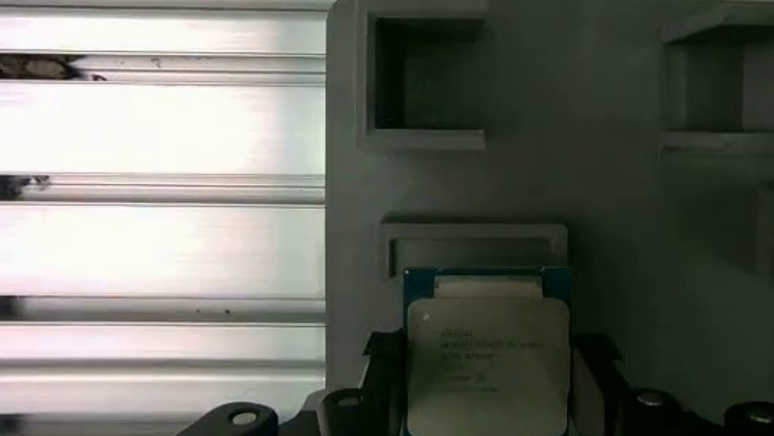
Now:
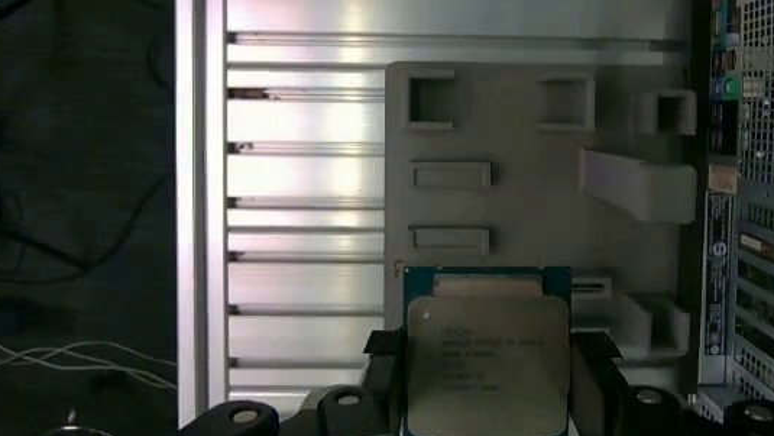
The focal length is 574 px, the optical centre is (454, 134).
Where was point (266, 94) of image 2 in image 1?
[76, 71]
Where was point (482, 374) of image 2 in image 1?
moved
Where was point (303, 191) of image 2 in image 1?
[153, 280]
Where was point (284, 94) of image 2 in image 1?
[114, 70]
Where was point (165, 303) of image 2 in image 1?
hidden
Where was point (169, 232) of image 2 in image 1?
hidden
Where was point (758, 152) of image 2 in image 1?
out of view
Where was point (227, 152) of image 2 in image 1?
out of view
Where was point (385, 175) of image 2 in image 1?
[328, 248]
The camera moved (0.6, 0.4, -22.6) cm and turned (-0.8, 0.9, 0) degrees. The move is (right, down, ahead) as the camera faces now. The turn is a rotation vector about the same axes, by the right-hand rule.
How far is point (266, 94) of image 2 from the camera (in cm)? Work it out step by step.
Same point in image 1: (76, 71)
Lens distortion: small
With the camera's turn undone = (76, 71) rotated by (0.8, -0.9, 0) degrees = (62, 62)
Disparity in x = 62 - 266 = -204 px
Pixels from centre = 62 - 454 = -392 px
Depth = (focal length * move right - pixels from centre * move ahead) / disparity = (574 * 0.6 - (-392) * (-22.6)) / (-204) = (344.4 - 8859.2) / (-204) = -8514.8 / (-204) = 41.7 cm
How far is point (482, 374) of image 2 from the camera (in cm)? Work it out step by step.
Same point in image 1: it moved, so can't triangulate
Estimated depth ~ 14.4 cm
